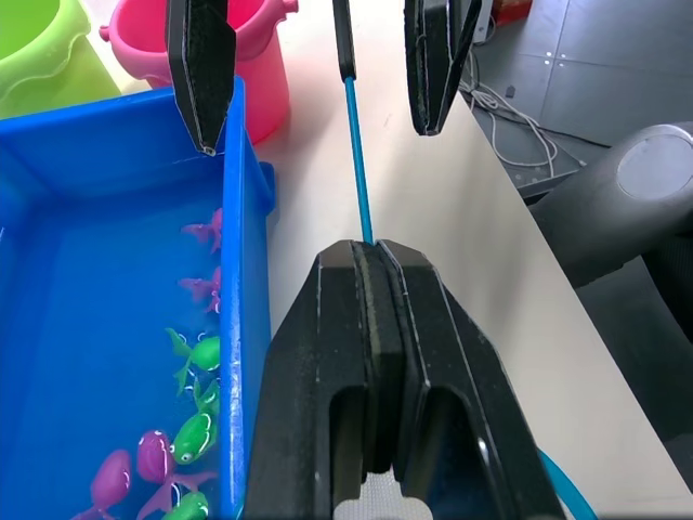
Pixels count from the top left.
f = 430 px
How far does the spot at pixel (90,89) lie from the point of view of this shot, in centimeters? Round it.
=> 30 centimeters.
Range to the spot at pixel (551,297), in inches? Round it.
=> 9 inches.
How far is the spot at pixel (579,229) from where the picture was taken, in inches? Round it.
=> 15 inches.
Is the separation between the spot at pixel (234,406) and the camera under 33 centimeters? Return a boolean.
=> True
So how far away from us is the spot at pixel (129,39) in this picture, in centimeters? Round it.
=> 26 centimeters.
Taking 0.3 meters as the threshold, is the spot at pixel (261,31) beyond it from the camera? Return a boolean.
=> False
